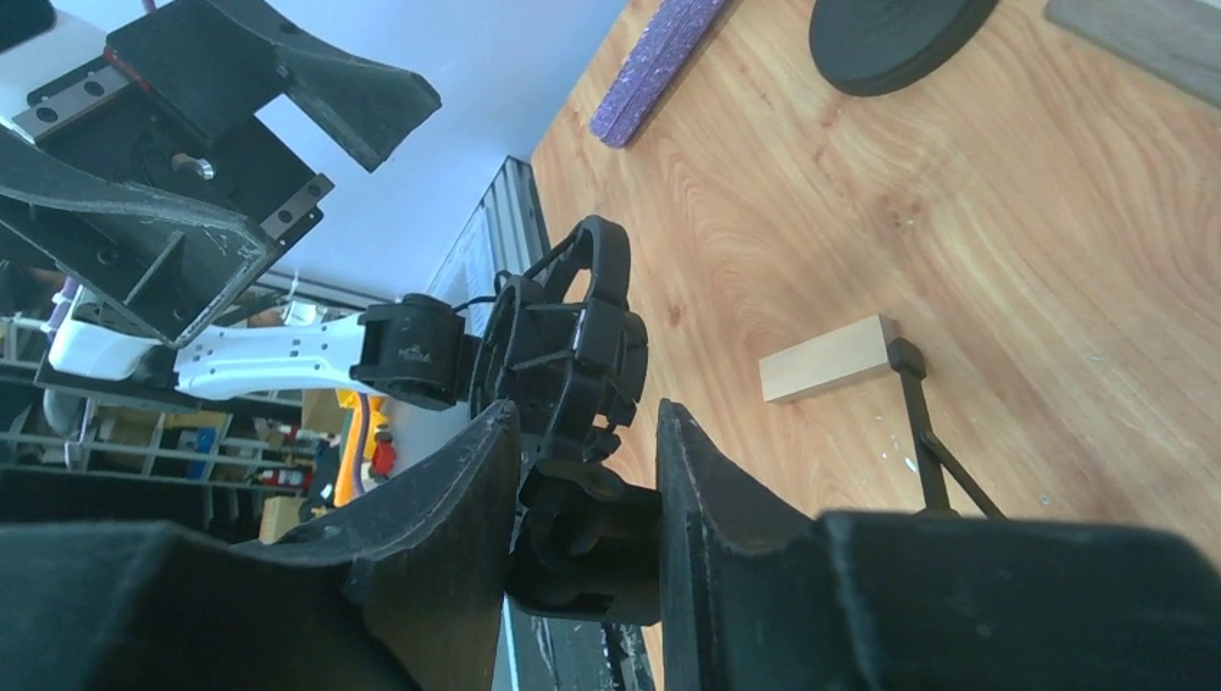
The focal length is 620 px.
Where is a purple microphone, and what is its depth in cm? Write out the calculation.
Position in the image: (657, 56)
Edge pixels: (633, 49), (675, 78)
Span in pixels = sqrt((675 - 633)^2 + (78 - 49)^2) = 51 px
Actual span ≈ 4.0 cm
Depth = focal length * actual span / span in pixels = 620 * 4.0 / 51 = 48.6 cm
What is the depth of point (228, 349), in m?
0.545
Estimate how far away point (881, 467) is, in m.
0.291
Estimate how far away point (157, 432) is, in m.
4.338
